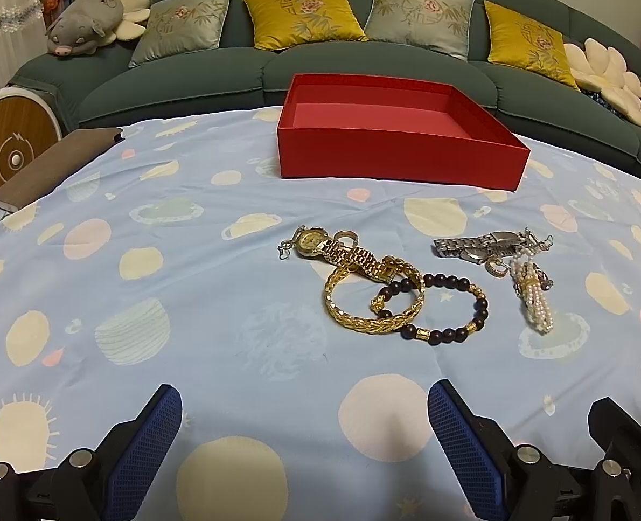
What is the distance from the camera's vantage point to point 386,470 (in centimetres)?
12.4

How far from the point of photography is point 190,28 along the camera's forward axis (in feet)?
3.385

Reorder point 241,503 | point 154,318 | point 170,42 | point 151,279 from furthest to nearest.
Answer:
point 170,42, point 151,279, point 154,318, point 241,503

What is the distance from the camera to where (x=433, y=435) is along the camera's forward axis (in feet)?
0.446

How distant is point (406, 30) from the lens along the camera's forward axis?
41.35 inches

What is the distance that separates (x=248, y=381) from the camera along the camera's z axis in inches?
6.23

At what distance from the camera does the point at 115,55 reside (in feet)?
3.379

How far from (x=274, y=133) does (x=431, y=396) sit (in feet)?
1.163

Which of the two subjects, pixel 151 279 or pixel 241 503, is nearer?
pixel 241 503

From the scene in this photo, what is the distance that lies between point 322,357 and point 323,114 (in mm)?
366

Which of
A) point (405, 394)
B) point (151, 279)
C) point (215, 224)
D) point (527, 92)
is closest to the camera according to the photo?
point (405, 394)

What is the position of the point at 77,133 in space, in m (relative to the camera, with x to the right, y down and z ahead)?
(-0.410, -0.233, 0.434)

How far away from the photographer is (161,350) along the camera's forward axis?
6.69 inches

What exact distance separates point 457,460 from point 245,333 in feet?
0.428

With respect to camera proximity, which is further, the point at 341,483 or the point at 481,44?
the point at 481,44

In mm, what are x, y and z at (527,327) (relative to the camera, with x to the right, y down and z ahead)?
(133, 39, 181)

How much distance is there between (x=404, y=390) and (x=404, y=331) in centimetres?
3.6

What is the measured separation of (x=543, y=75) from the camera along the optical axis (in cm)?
98.1

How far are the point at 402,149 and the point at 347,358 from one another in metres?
0.195

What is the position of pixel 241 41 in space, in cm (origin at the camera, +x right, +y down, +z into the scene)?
(-31.5, -92.7, 115.4)

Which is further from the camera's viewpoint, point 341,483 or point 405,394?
point 405,394

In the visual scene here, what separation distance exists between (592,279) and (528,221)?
0.080m

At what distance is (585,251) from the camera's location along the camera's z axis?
9.44 inches
